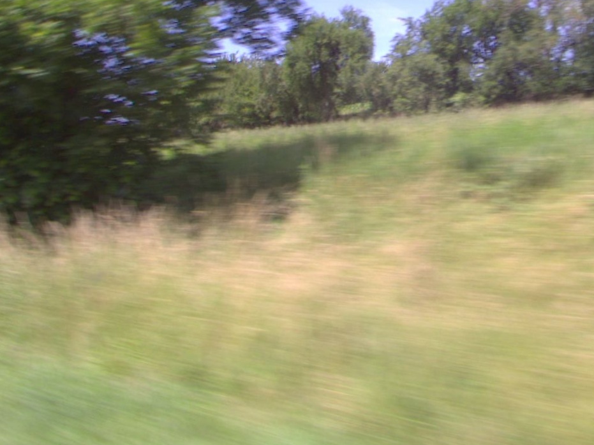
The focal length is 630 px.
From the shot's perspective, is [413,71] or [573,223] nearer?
[573,223]

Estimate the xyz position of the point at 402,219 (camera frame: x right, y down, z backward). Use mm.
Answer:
(1555, -40, -9126)

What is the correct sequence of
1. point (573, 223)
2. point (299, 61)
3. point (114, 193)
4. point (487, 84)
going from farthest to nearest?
1. point (299, 61)
2. point (487, 84)
3. point (114, 193)
4. point (573, 223)

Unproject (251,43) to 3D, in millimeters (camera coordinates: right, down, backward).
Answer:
(-940, -3690, -13584)

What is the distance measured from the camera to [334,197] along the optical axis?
10.9 m

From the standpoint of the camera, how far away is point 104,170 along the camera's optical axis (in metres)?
11.1

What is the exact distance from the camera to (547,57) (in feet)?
93.1

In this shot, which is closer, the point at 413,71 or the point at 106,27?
the point at 106,27

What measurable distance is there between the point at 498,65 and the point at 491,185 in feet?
77.5

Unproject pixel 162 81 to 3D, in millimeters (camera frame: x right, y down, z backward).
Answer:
(-1808, -1876, -9027)

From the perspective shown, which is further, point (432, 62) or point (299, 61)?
point (299, 61)

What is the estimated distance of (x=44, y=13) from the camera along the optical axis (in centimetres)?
846

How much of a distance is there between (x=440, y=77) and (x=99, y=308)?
29.3m

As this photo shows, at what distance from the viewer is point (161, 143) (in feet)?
38.8

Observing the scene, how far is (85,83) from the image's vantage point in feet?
35.2

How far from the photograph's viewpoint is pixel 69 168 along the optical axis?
11.5m

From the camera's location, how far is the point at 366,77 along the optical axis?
38184mm

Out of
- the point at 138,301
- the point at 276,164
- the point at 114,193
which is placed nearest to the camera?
the point at 138,301

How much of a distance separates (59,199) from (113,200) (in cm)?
99

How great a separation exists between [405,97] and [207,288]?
29379 mm

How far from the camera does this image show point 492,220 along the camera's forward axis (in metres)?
8.11

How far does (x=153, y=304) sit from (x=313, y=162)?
21.5 feet

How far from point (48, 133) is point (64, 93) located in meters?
1.03
